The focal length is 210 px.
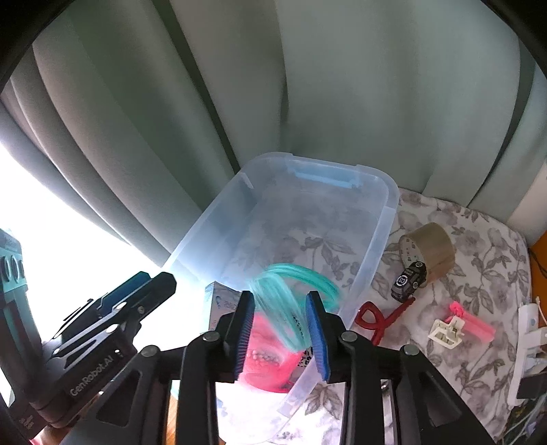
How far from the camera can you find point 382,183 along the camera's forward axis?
0.655 feet

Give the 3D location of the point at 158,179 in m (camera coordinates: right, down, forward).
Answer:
(-0.152, -0.078, 0.231)

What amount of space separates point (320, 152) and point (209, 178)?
0.217m

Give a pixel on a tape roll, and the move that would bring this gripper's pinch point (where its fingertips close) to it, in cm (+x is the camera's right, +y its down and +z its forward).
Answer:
(429, 250), offset (19.7, -2.3, 9.1)

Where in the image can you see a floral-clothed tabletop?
(479, 246)

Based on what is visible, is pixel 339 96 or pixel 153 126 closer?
pixel 153 126

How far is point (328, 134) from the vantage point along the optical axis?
0.328 meters

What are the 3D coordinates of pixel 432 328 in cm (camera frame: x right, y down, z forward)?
(22.9, 12.9, 22.5)

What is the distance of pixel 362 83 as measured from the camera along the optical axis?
208 millimetres

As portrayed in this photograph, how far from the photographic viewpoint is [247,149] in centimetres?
37.4

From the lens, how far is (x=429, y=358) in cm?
20.5

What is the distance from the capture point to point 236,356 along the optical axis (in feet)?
0.231

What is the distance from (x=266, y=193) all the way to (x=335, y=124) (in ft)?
0.541

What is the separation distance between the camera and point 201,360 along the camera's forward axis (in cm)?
6.2

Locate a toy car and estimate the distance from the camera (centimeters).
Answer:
(408, 280), 25.2 centimeters

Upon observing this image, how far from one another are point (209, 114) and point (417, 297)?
45.1 cm

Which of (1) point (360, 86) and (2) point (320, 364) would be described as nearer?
(2) point (320, 364)

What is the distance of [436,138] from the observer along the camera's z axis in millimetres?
223

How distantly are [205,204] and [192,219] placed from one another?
0.192ft

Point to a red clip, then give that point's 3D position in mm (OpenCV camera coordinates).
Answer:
(377, 318), at (136, 106, 246)

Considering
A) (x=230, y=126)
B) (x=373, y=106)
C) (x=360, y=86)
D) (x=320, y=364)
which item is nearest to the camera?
(x=320, y=364)

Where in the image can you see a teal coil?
(287,292)
